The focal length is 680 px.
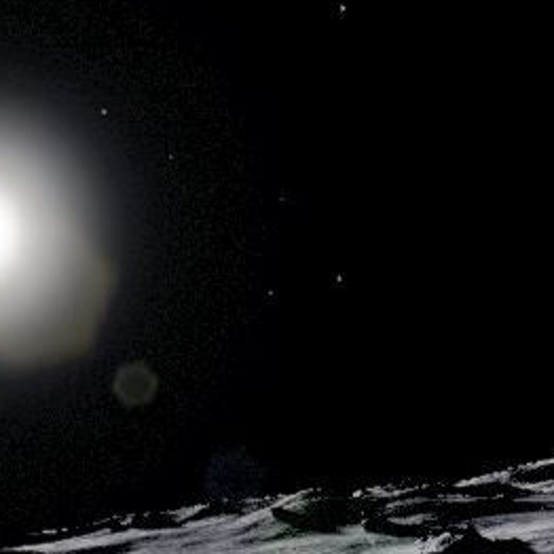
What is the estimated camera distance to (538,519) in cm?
8012

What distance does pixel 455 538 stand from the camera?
5501cm

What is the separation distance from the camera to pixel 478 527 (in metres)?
78.9

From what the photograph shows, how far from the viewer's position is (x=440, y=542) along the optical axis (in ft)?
184
